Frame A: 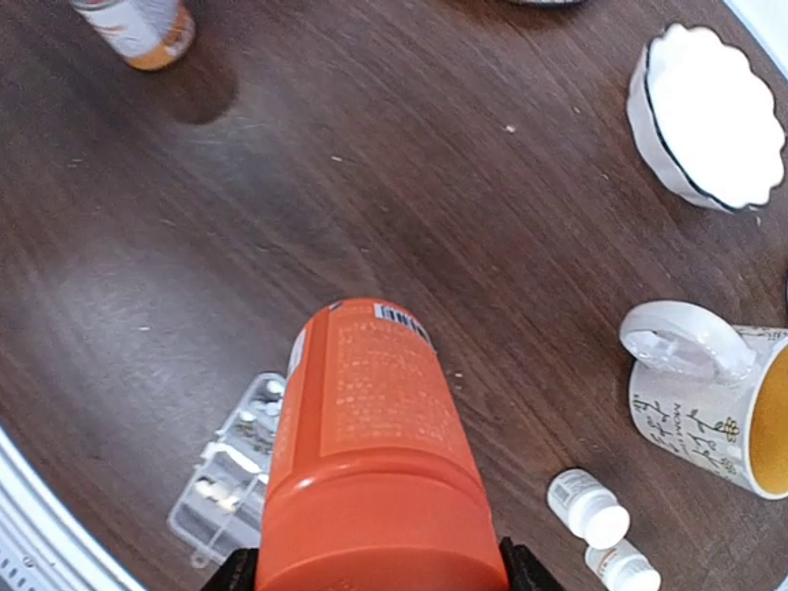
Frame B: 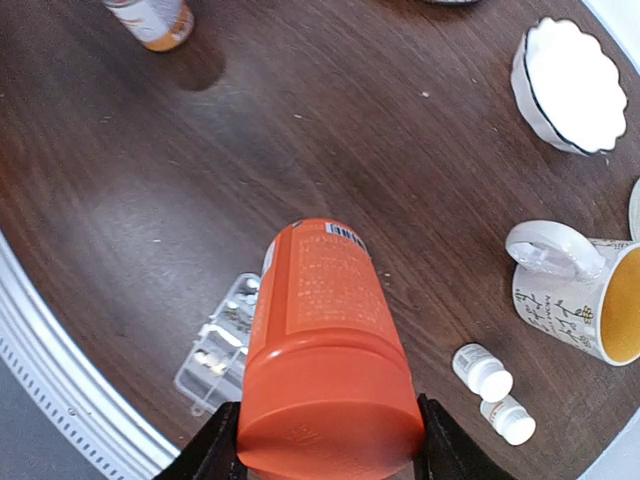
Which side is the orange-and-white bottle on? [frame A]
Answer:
Left.
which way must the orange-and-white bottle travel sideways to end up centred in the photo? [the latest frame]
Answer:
Right.
